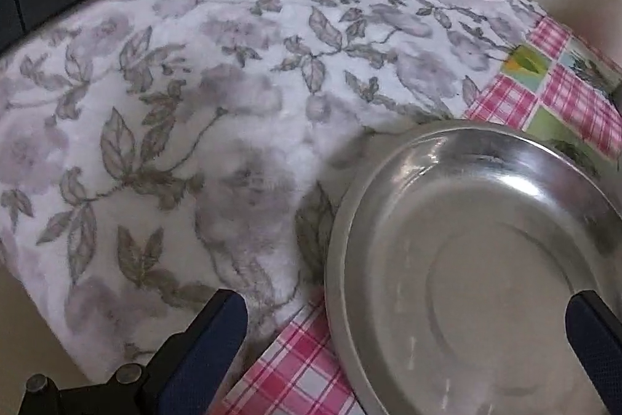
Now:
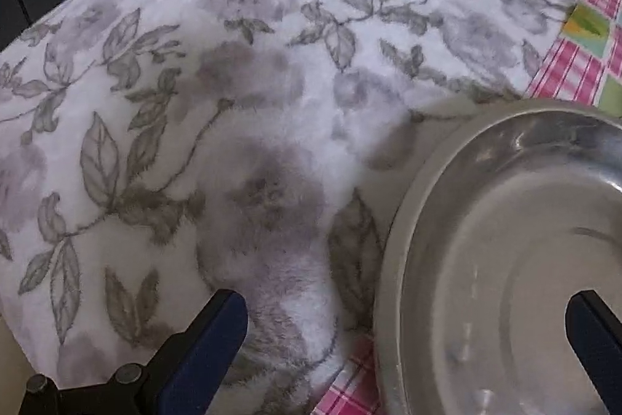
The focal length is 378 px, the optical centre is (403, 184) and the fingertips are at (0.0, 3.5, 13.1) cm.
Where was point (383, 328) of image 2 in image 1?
[331, 286]
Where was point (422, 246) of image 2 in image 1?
[364, 224]
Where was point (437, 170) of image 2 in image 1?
[373, 171]
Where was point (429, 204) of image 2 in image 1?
[367, 195]
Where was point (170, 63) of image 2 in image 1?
[177, 75]
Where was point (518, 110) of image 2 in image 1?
[446, 127]
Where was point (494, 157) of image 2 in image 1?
[424, 162]
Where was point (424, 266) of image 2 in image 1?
[365, 238]
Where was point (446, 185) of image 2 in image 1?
[382, 181]
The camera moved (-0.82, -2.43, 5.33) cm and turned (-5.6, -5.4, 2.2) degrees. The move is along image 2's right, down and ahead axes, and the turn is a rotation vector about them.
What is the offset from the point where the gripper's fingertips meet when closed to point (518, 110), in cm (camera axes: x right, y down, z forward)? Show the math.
Same point in image 1: (446, 127)
Lens distortion: too large to triangulate
Depth ≈ 17.3 cm
Right of the camera ≈ 5.5 cm
Down from the camera ≈ -3.6 cm
From the fingertips = (right, down, depth) - fingertips = (5.5, -3.6, 17.3) - (0.0, 3.5, 13.1) = (5.5, -7.1, 4.2) cm
Is that point where the fingertips would close? no
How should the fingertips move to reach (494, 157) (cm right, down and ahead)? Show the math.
Same point in image 1: (424, 162)
Lens distortion: small
With the camera's turn undone = (424, 162) rotated by (5.6, 5.4, -2.2) degrees = (459, 123)
Parallax in x = 459 - 494 = -35 px
Pixels from centre = 459 - 403 = 56 px
Depth = (focal length * move right - pixels from centre * move ahead) / parallax = (378 * (-0.82) - 56 * 5.33) / (-35) = (-309.96 - 298.48) / (-35) = -608.44 / (-35) = 17.4 cm
Right of the camera = (x - centre x) * depth / focal length = (494 - 403) * 17.4 / 378 = 4.2 cm
Down from the camera = (y - centre y) * depth / focal length = (157 - 184) * 17.4 / 378 = -1.2 cm
From the fingertips = (right, down, depth) - fingertips = (4.2, -1.2, 17.4) - (0.0, 3.5, 13.1) = (4.2, -4.7, 4.3) cm
Is that point where the fingertips would close? no
